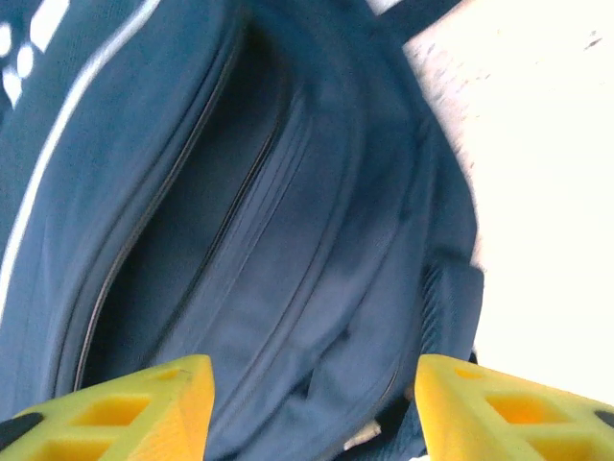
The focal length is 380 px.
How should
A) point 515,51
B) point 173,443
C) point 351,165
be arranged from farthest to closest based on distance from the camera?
point 515,51 → point 351,165 → point 173,443

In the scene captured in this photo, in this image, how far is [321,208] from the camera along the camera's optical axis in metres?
0.159

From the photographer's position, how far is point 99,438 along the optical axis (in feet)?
0.190

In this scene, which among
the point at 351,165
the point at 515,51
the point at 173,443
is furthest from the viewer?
the point at 515,51

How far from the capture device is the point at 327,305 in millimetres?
169

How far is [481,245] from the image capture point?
205mm

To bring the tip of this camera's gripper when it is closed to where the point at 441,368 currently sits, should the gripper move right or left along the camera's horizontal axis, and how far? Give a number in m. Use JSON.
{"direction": "right", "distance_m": 0.027}

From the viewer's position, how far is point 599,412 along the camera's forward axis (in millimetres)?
63

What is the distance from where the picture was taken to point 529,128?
0.194m

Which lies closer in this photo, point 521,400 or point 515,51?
point 521,400

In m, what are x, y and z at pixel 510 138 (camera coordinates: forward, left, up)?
(0.198, -0.107, 0.051)

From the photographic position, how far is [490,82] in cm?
20.1

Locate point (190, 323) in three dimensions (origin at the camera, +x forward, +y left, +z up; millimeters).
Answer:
(162, 51, -38)

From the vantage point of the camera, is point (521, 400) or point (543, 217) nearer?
point (521, 400)

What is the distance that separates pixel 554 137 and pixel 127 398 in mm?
214

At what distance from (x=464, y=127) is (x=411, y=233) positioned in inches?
3.23

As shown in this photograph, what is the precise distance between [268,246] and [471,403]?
0.354 ft

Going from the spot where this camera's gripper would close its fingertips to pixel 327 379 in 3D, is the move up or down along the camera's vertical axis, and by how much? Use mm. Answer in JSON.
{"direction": "down", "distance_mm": 34}

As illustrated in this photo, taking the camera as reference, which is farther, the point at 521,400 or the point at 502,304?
the point at 502,304

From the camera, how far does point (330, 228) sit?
0.161 m

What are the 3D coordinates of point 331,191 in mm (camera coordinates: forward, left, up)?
(158, -10, 18)

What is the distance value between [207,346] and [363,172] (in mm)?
102

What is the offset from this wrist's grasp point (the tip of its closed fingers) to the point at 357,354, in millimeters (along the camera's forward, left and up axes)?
(81, -21, -21)

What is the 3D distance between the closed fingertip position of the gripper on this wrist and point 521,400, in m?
0.045

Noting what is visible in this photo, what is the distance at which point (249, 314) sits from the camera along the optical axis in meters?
0.165

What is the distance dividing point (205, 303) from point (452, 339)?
0.115 metres

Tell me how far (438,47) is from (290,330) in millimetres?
177
